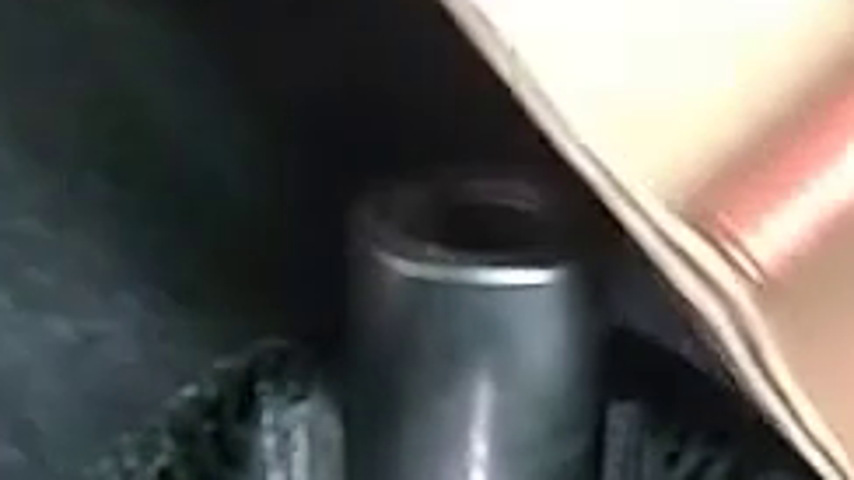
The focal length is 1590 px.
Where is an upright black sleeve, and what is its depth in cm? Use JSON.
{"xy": [474, 320], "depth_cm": 11.2}
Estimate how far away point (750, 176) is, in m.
0.132
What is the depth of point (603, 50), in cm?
12.9
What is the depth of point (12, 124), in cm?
12.6
